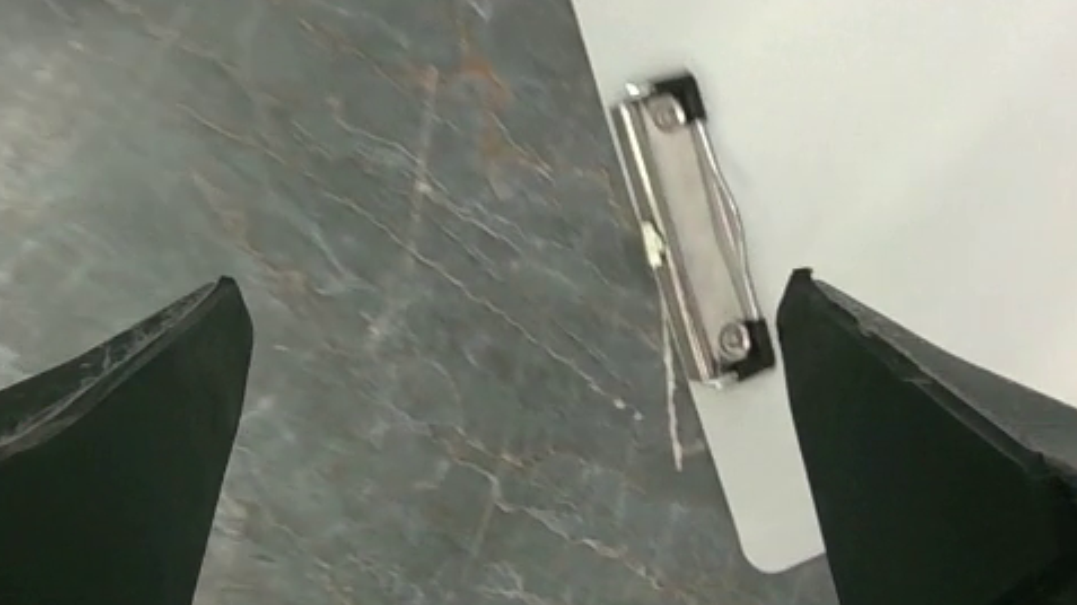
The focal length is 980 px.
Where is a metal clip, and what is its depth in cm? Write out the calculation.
Location: (678, 188)
Endpoints: (651, 85), (733, 381)
Size in pixels = √((733 - 651)² + (381 - 85)²) = 307 px
True size ≈ 9.5 cm
Depth = focal length × true size / size in pixels = 980 × 9.5 / 307 = 30.3 cm
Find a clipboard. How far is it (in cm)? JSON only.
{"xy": [1017, 7], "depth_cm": 33.7}
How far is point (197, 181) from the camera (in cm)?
27.8
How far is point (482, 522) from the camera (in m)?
0.288
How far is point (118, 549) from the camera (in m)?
0.100
